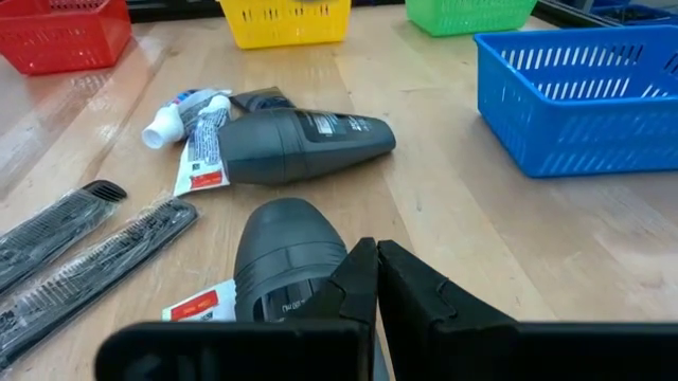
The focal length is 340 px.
So which is further, the spot at (x=279, y=290) or the spot at (x=617, y=290)? Reply in plain English. -> Of the two, the spot at (x=279, y=290) and the spot at (x=617, y=290), the farther is the spot at (x=617, y=290).
Looking at this photo, what's the depth of the spot at (x=525, y=64), in cm? Reply in plain English. -> The spot at (x=525, y=64) is at a depth of 26.3 centimetres.
Tell me how far it is between the spot at (x=617, y=290) and the spot at (x=487, y=349). Measure in cm. Reply in plain English. -> The segment joining the spot at (x=617, y=290) and the spot at (x=487, y=349) has a length of 15.9 centimetres.
Find which of the spot at (x=201, y=118) and the spot at (x=510, y=28) lies farther from the camera. Reply in plain English. -> Looking at the spot at (x=201, y=118) and the spot at (x=510, y=28), the one further back is the spot at (x=510, y=28).
Work out how far the spot at (x=257, y=47) is from the camera's viewpoint. Measure in cm. Reply in plain English. -> Along the camera's viewing axis, the spot at (x=257, y=47) is 40.6 centimetres out.
What distance separates the spot at (x=487, y=349) from the camera, in cm? Reply in plain English. -> The camera sees the spot at (x=487, y=349) at a depth of 4.1 centimetres.
Judging from the image, how far is the spot at (x=510, y=28) from the spot at (x=279, y=290), in cm? Reply in plain English. -> The real-world distance between the spot at (x=510, y=28) and the spot at (x=279, y=290) is approximately 46.2 centimetres.
